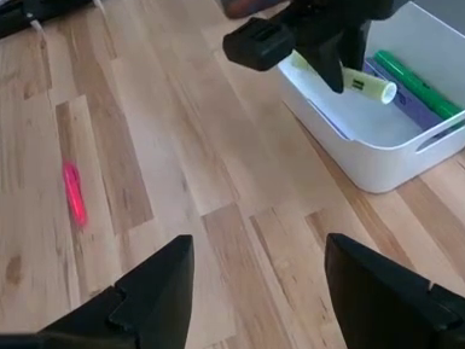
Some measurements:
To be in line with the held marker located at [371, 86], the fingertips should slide 4 in to the right.
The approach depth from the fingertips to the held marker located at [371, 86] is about 10 in.
